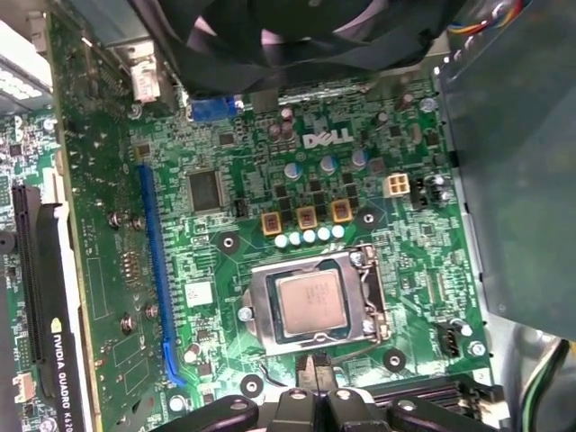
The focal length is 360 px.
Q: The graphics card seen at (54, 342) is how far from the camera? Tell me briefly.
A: It's roughly 4.5 inches from the lens.
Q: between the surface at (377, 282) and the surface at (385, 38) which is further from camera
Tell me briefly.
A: My answer is the surface at (377, 282).
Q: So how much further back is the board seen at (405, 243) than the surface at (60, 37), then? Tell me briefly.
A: 2.4 inches behind.
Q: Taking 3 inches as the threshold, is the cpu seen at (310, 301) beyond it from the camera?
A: Yes
